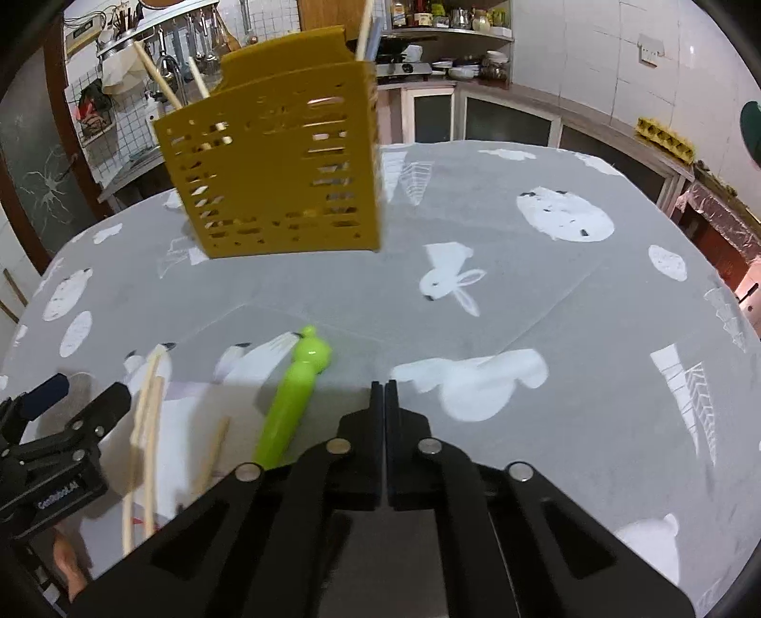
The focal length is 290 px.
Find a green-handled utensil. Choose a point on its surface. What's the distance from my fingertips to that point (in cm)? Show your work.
Where the fingertips would meet: pixel (384, 393), depth ~ 12.9 cm
Green-handled utensil: pixel (289, 403), depth ~ 12.2 cm
Forward = object depth - fingertip depth = 12.2 - 12.9 = -0.7 cm
Right of the fingertips ~ -4.2 cm
Down from the fingertips ~ 0.4 cm
Total distance = sqrt(forward**2 + right**2 + down**2) = sqrt((-0.7)**2 + (-4.2)**2 + 0.4**2) = 4.3 cm
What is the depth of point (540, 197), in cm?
24.3
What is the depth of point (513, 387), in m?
0.131
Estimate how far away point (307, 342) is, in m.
0.139
